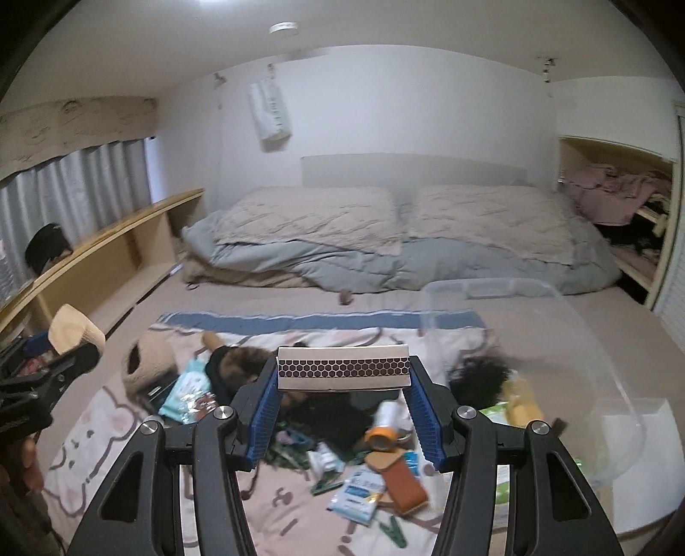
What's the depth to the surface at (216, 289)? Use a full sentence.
Measured from the camera, the surface at (216, 289) is 88.7 centimetres away.
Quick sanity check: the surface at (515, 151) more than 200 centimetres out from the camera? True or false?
False
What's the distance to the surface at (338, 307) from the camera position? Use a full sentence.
From where the picture was taken, the surface at (338, 307) is about 76.7 centimetres away.
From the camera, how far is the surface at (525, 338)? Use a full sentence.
The surface at (525, 338) is at a depth of 55.6 centimetres.
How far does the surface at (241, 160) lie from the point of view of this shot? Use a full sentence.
In this image, the depth of the surface at (241, 160) is roughly 111.1 centimetres.
